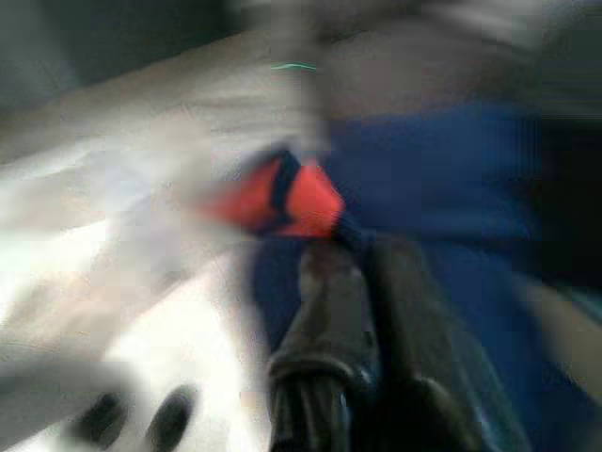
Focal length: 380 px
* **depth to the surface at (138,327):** 88cm
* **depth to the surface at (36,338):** 88cm
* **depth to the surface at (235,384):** 79cm
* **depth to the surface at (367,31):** 89cm
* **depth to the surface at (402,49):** 86cm
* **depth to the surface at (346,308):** 6cm
